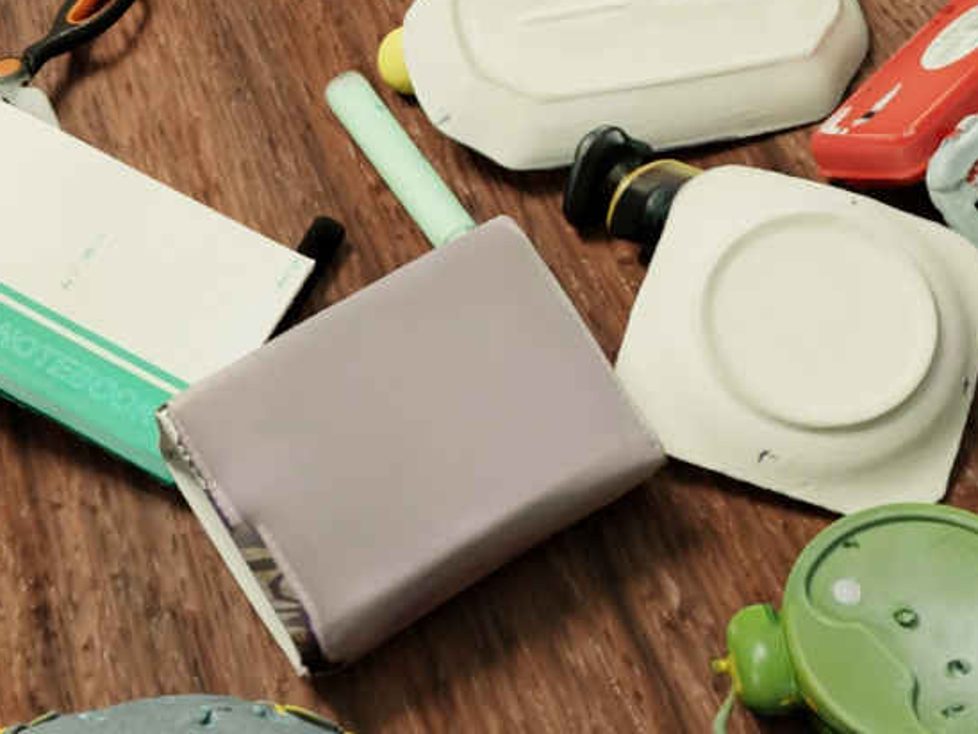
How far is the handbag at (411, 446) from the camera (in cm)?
77.4
